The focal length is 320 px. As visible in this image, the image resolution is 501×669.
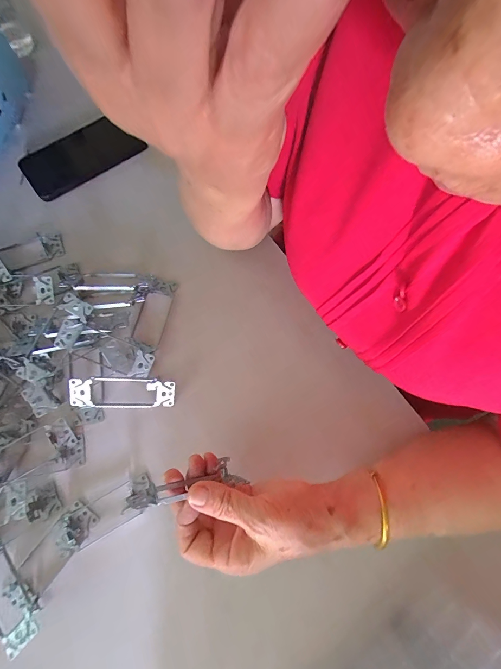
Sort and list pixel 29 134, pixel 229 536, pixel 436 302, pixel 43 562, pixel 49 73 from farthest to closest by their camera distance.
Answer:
pixel 49 73 > pixel 29 134 > pixel 43 562 > pixel 229 536 > pixel 436 302

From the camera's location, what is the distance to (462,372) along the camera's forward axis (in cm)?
24.4

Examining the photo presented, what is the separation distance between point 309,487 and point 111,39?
0.328 meters

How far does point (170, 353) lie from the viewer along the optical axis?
1.297ft

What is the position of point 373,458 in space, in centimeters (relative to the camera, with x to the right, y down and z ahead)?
(13.3, 13.4, 34.9)

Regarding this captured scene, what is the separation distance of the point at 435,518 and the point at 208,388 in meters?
0.257

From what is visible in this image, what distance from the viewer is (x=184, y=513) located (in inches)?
10.91

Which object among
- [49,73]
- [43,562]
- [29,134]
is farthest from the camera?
[49,73]

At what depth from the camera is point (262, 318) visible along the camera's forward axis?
1.314ft

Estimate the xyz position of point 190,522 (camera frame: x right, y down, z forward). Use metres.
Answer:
(-0.051, 0.160, 0.276)

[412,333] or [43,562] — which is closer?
[412,333]

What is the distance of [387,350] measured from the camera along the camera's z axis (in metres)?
0.276

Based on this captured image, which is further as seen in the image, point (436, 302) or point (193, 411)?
point (193, 411)

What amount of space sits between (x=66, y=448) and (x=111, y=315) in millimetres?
158

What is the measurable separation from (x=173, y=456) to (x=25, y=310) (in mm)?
259

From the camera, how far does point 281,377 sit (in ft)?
1.268

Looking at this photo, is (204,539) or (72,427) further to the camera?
(72,427)

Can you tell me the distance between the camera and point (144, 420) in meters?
0.366

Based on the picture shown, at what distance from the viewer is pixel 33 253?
0.428 metres

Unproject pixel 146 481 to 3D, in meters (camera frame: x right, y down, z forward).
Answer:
(-0.113, 0.159, 0.351)

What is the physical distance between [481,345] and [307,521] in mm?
189

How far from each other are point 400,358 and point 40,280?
40.5 centimetres

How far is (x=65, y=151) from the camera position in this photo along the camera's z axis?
1.607 feet
